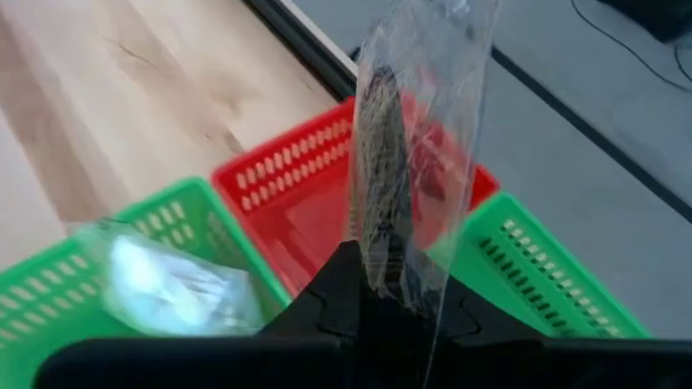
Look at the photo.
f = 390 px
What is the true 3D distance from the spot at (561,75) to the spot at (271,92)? 1901 millimetres
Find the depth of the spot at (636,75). 1947 millimetres
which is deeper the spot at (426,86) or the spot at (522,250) the spot at (522,250)
